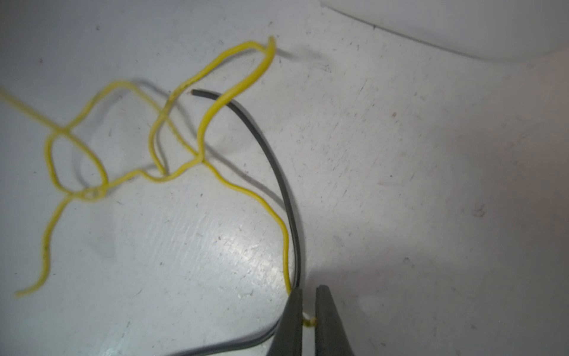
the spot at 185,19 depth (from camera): 128 mm
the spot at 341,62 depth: 106 mm
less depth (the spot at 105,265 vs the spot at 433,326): the spot at 433,326
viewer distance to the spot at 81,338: 119 mm
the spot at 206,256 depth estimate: 108 mm
